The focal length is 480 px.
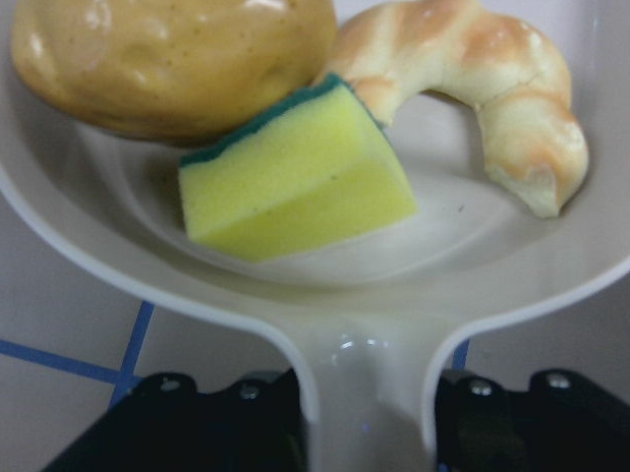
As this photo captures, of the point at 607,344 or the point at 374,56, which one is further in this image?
the point at 607,344

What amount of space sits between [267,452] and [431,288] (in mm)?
89

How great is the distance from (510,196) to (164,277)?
12.7 cm

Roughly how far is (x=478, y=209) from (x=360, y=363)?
86 mm

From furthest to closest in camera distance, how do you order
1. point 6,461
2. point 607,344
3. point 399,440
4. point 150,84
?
point 607,344
point 6,461
point 150,84
point 399,440

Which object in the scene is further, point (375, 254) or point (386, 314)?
point (375, 254)

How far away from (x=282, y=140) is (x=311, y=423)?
81 mm

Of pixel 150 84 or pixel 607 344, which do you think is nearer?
pixel 150 84

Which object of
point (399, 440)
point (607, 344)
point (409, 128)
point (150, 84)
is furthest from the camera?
point (607, 344)

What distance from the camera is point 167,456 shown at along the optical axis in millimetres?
94

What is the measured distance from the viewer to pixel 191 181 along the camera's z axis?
0.509ft

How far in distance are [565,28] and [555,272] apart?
10.8cm

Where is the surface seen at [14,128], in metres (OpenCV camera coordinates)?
(-0.088, -0.031, 0.140)

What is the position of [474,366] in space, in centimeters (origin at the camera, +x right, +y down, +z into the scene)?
(12.3, 10.1, 36.6)

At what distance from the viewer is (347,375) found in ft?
0.400

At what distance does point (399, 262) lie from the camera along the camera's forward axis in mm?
176

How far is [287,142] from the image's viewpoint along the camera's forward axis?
14.4 cm

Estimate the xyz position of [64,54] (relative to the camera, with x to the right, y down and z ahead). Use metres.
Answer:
(-0.069, -0.050, 0.132)

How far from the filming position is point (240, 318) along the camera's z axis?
0.408 ft

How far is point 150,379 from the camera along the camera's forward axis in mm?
109

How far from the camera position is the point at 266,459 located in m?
0.091

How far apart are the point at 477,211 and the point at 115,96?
130 mm

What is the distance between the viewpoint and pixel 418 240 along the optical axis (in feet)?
0.584
